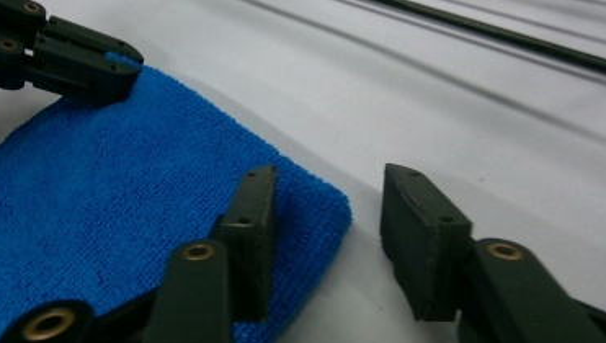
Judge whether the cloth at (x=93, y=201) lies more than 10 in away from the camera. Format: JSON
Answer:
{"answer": false}
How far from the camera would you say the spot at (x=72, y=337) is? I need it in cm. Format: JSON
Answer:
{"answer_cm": 5}
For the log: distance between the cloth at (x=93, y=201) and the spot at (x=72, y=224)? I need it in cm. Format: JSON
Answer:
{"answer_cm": 1}
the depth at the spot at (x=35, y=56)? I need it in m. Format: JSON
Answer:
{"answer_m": 0.14}
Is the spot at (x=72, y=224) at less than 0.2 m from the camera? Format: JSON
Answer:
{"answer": true}
